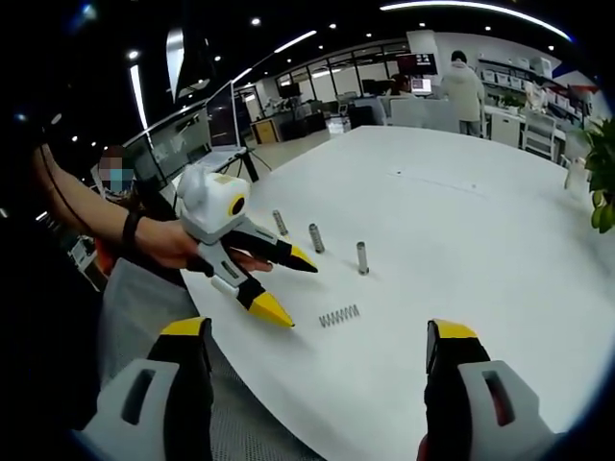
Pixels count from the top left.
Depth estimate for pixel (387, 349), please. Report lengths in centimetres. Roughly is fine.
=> Roughly 20cm.
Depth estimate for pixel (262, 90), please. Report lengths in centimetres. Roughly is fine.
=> Roughly 487cm.
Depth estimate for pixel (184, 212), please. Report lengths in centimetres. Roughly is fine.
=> Roughly 19cm.
